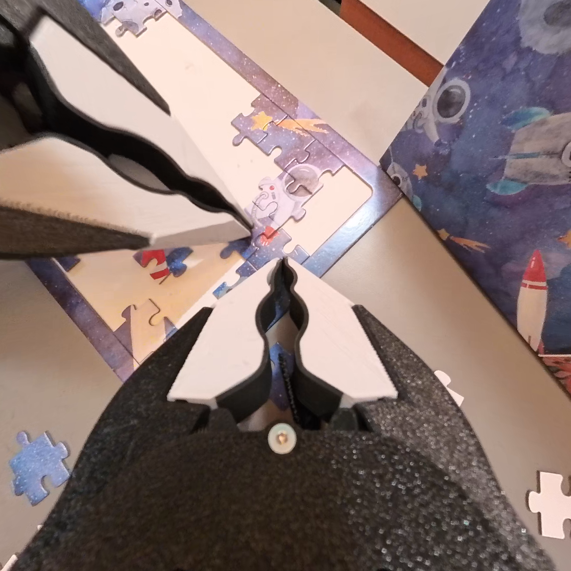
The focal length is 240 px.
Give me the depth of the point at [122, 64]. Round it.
About 9 cm
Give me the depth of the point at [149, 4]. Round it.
About 19 cm
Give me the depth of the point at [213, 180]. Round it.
About 12 cm
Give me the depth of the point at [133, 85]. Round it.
About 9 cm
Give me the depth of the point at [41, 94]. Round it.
About 8 cm
